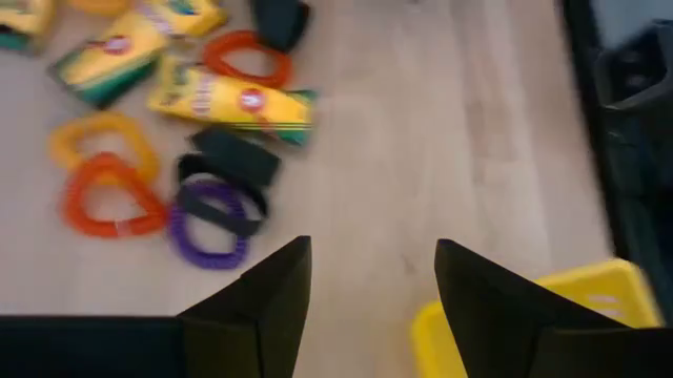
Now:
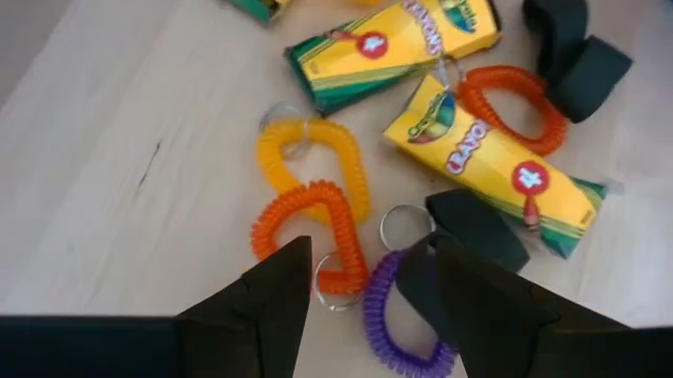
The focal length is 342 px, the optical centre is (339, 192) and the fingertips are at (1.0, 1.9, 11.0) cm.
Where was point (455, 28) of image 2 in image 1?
[181, 15]
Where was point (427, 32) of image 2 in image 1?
[158, 23]
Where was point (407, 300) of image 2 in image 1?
[203, 219]
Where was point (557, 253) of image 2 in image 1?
[297, 145]
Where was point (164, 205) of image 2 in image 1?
out of view
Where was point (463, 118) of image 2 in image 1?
[193, 76]
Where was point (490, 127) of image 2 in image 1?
[221, 76]
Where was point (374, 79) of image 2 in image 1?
[129, 69]
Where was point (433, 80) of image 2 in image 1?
[172, 57]
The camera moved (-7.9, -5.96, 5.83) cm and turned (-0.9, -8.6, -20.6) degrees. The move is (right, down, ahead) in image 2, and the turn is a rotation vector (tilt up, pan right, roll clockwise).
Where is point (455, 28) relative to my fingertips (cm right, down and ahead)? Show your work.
In image 1: (181, 15)
Lens distortion: small
Without the rotation = (181, 15) rotated by (0.9, 8.6, 20.6) degrees = (307, -18)
Shift in x = 307 − 455 = -148 px
Pixels from centre = 307 − 339 = -32 px
Depth = (focal length × move right − pixels from centre × move ahead) ÷ shift = (342 × (-7.9) − (-32) × 5.83) ÷ (-148) = (-2701.8 − (-186.56)) ÷ (-148) = -2515.24 ÷ (-148) = 17.0 cm
Right of the camera = (x − centre x) × depth ÷ focal length = (455 − 339) × 17.0 ÷ 342 = 5.8 cm
Down from the camera = (y − centre y) × depth ÷ focal length = (28 − 192) × 17.0 ÷ 342 = -8.2 cm
From the fingertips = (right, down, depth) − fingertips = (5.8, -8.2, 17.0) − (1.0, 1.9, 11.0) = (4.8, -10.1, 6.0) cm
Is that point where the fingertips would close? no
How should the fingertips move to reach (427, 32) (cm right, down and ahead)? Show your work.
In image 1: (158, 23)
Lens distortion: small
Without the rotation = (158, 23) rotated by (0.9, 8.6, 20.6) degrees = (284, -17)
Shift in x = 284 − 427 = -143 px
Pixels from centre = 284 − 339 = -55 px
Depth = (focal length × move right − pixels from centre × move ahead) ÷ shift = (342 × (-7.9) − (-55) × 5.83) ÷ (-143) = (-2701.8 − (-320.65)) ÷ (-143) = -2381.15 ÷ (-143) = 16.7 cm
Right of the camera = (x − centre x) × depth ÷ focal length = (427 − 339) × 16.7 ÷ 342 = 4.3 cm
Down from the camera = (y − centre y) × depth ÷ focal length = (32 − 192) × 16.7 ÷ 342 = -7.8 cm
From the fingertips = (right, down, depth) − fingertips = (4.3, -7.8, 16.7) − (1.0, 1.9, 11.0) = (3.3, -9.7, 5.7) cm
Is that point where the fingertips would close? no
